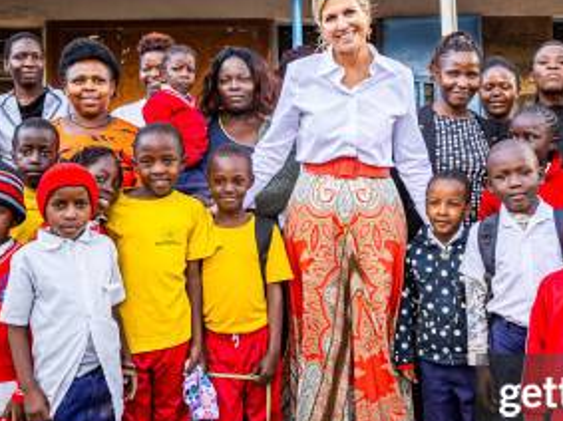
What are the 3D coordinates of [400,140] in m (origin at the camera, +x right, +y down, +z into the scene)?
(0.51, -0.30, 2.88)

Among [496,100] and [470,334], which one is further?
[496,100]

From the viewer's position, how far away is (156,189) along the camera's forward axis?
275cm

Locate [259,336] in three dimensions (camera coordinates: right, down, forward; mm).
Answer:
(-84, 518, 2766)

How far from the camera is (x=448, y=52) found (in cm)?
306

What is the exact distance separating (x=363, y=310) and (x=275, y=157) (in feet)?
2.47

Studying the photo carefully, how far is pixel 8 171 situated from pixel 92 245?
23.6 inches

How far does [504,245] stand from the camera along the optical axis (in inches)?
99.3

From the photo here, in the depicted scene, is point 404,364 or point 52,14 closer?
point 404,364

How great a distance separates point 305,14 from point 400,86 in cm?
448

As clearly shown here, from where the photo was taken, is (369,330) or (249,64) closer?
(369,330)

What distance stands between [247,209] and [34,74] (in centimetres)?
136

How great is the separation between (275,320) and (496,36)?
5.54 meters

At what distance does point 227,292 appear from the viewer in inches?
108

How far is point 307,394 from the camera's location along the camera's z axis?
9.07 ft

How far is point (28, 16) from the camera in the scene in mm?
7546

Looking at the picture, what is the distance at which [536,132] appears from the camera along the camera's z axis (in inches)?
111

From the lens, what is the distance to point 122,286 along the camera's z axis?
2518 mm

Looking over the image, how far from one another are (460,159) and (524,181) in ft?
1.69

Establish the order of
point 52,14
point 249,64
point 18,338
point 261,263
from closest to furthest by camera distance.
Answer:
point 18,338
point 261,263
point 249,64
point 52,14

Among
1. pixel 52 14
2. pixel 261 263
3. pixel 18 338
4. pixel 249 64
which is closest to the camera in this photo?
pixel 18 338

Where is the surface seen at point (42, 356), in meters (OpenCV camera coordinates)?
(-0.80, 0.50, 2.38)

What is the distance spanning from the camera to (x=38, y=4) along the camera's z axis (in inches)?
298
